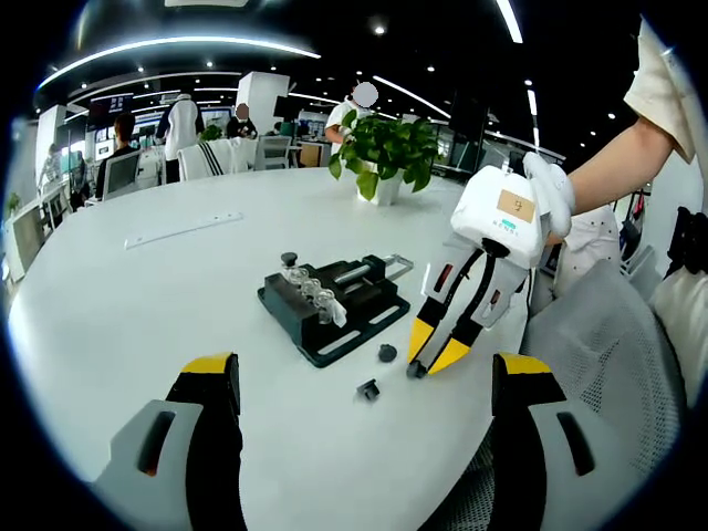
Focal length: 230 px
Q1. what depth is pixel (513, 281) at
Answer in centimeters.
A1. ~16.9cm

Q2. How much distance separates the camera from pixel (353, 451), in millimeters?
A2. ~131mm

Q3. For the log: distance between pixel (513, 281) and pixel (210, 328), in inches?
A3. ~12.0in

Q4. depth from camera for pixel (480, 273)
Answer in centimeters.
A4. ~42.0cm

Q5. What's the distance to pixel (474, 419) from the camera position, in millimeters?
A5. ~159mm

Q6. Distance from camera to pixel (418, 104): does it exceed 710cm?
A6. no

